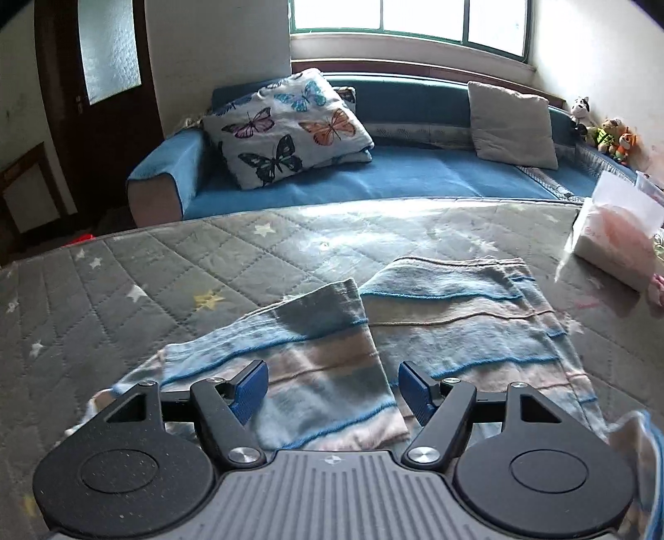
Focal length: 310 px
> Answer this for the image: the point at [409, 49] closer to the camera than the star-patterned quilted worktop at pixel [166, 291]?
no
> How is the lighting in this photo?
Daylight comes in through a window at the back, which looks very bright and washed out.
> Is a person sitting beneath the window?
No, nobody is there.
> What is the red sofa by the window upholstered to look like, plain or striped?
The sofa is blue, not red.
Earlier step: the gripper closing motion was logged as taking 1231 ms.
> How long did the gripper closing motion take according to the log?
1231 ms
